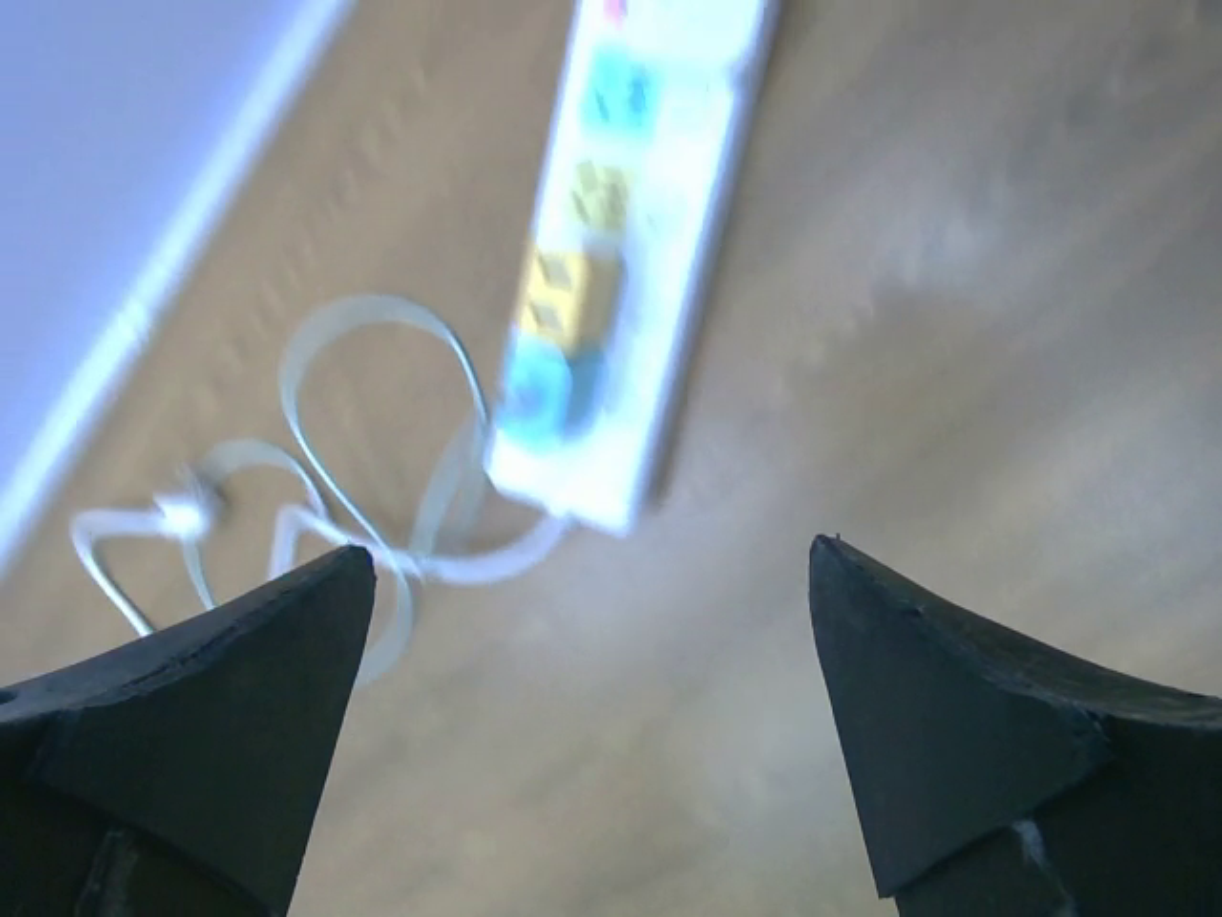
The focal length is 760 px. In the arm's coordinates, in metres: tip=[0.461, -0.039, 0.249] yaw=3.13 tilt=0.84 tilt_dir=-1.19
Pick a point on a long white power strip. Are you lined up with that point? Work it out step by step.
Long white power strip: pixel (659, 85)
Where the gripper would land, going straight down: (789, 454)
Offset right in the picture ≈ -0.048 m
Offset up in the picture ≈ 0.157 m
Picture right, in the arm's axes = (cos(yaw), sin(yaw)) = (cos(3.13), sin(3.13)) = (-1.000, 0.012)
Picture up, in the arm's axes = (-sin(yaw), cos(yaw)) = (-0.012, -1.000)
Move = offset right * picture right + offset up * picture up = -0.048 * (-1.000, 0.012) + 0.157 * (-0.012, -1.000) = (0.046, -0.158) m
Target = tip + move = (0.461, -0.039) + (0.046, -0.158) = (0.507, -0.197) m
Distance to move = sqrt(0.046^2 + (-0.158)^2) = 0.165 m
Lined up (within 0.02 m)? 0.165 >= 0.02, so no
